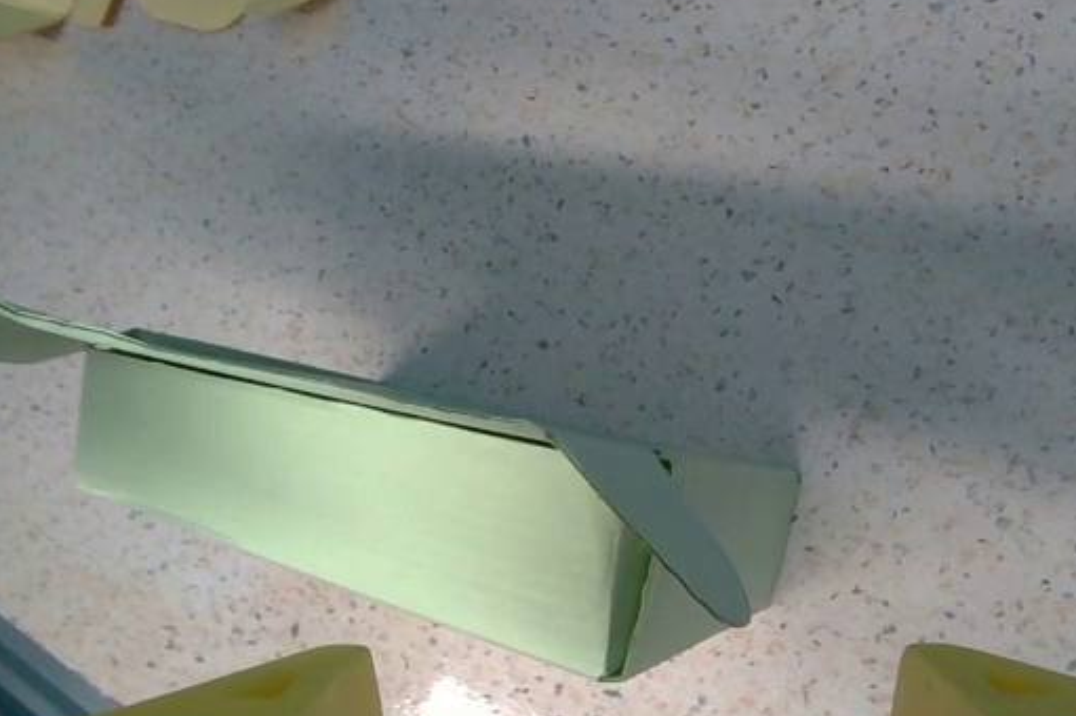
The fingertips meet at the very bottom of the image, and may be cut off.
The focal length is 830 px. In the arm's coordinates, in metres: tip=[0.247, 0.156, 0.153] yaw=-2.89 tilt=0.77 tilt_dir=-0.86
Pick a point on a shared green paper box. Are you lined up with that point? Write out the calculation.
Shared green paper box: at (588, 550)
Spot straight below the gripper: (841, 611)
Offset right in the image ≈ -0.025 m
Offset up in the image ≈ 0.016 m
Image right, in the arm's axes = (cos(yaw), sin(yaw)) = (cos(-2.89), sin(-2.89)) = (-0.969, -0.249)
Image up, in the arm's axes = (-sin(yaw), cos(yaw)) = (0.249, -0.969)
Move = offset right × image right + offset up × image up = -0.025 × (-0.969, -0.249) + 0.016 × (0.249, -0.969) = (0.028, -0.009) m
New position = tip + move = (0.247, 0.156) + (0.028, -0.009) = (0.275, 0.147) m
Length of the move = √(0.028² + (-0.009)²) = 0.029 m
Lined up (within 0.02 m)? 0.029 ≥ 0.02, so no
